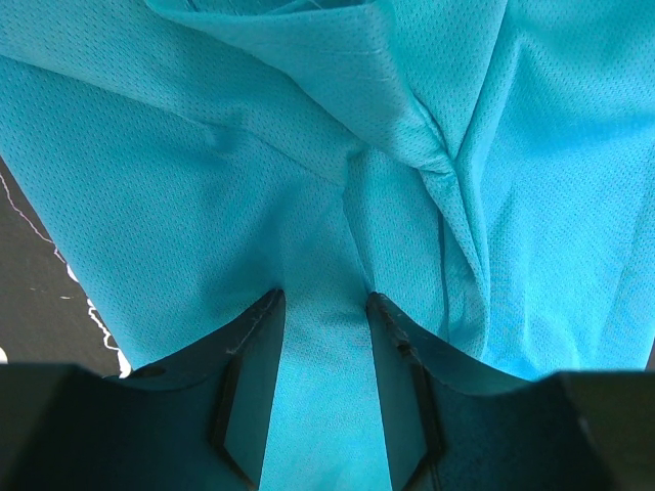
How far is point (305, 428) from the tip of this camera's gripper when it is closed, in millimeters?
68

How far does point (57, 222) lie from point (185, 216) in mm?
38

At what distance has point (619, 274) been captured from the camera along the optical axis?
16.4 centimetres

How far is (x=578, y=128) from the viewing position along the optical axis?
5.13 inches

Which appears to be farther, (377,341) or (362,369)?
(362,369)

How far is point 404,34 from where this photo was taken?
108mm

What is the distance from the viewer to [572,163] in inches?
5.42

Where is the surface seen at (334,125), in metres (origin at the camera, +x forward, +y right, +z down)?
(0.120, 0.002, -0.037)

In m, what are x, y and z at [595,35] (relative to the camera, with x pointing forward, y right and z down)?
(0.118, 0.079, -0.064)

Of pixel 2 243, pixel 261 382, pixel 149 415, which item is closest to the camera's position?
pixel 149 415

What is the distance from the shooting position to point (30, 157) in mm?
111

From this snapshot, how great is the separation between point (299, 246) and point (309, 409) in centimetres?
7.9

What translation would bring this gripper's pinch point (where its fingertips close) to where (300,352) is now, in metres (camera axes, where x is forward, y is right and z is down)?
(0.007, -0.009, 0.021)

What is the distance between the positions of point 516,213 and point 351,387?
3.77 inches

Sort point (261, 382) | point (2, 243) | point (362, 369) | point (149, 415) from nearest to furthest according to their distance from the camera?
point (149, 415), point (261, 382), point (2, 243), point (362, 369)

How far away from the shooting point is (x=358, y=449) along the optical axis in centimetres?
18.8

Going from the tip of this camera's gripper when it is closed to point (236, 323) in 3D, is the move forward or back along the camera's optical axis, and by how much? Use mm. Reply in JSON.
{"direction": "back", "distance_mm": 44}

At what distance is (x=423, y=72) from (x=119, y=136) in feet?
0.29

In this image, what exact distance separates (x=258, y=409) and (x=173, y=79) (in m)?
0.09

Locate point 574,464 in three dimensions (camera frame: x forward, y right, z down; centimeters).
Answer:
(3.1, 1.9, 1.7)

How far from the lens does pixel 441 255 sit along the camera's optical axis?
14.6 cm

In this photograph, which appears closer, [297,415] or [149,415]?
[149,415]

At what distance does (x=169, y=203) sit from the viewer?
4.86 inches

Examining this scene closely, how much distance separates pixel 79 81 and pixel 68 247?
0.164 feet

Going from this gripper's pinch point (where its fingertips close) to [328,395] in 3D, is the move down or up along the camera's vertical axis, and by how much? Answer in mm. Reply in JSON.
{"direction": "down", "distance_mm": 43}

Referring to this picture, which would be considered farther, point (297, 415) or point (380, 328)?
point (297, 415)

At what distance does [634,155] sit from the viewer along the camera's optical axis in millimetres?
139
